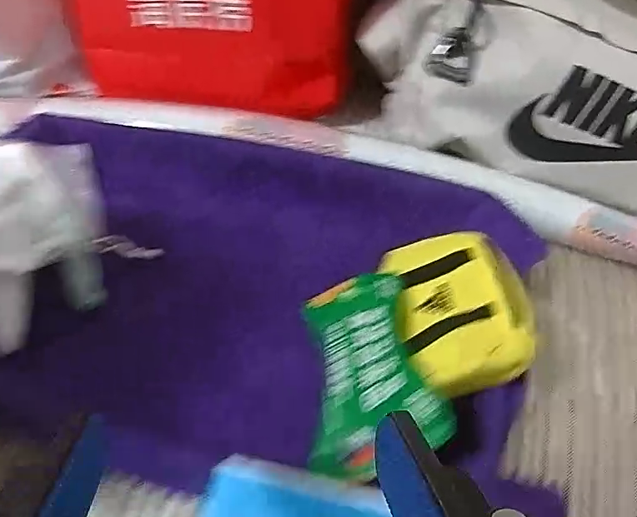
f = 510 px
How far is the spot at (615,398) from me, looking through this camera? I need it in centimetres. 26.2 centimetres.
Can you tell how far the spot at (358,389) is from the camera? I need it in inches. 8.5 inches, roughly.
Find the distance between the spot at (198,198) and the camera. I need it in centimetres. I'd estimate 33.3 centimetres.
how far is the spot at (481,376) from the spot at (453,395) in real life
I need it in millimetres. approx 15 millimetres
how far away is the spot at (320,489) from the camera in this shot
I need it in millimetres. Approximately 162 millimetres.
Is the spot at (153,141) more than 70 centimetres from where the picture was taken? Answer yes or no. no
